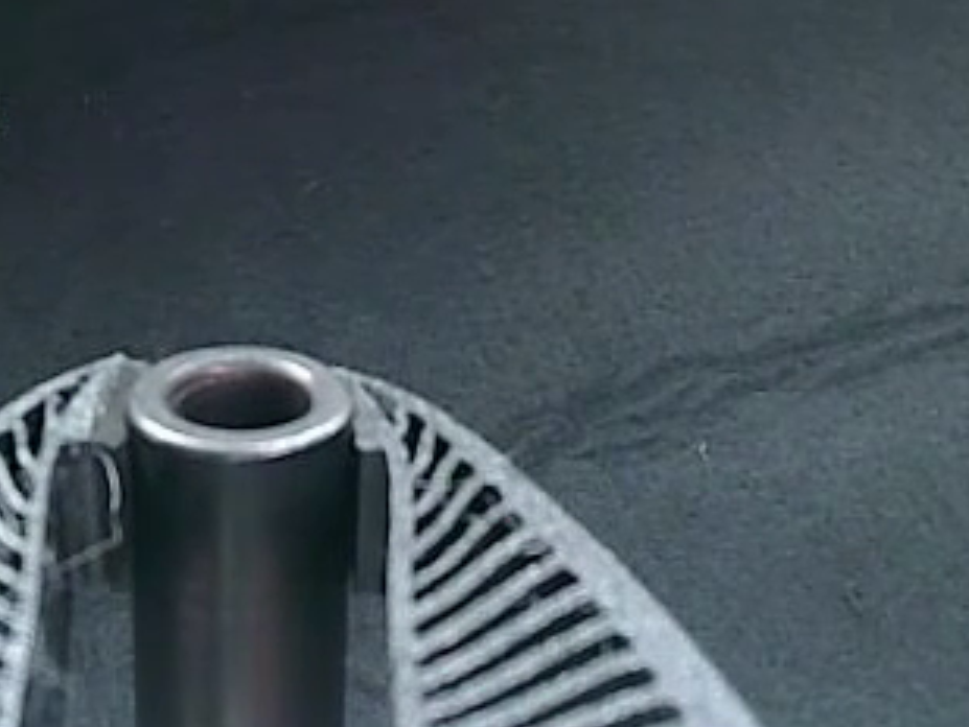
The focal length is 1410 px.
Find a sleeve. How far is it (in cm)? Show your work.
Position in the image: (236, 631)
Opposite edges: (133, 581), (349, 581)
Apparent size = 349 − 133 = 216 px
Physical size ≈ 1.8 cm
Depth = focal length × physical size / apparent size = 1410 × 1.8 / 216 = 11.8 cm
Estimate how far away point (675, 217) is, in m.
0.321
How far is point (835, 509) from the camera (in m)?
0.268
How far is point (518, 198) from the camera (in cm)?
32.5
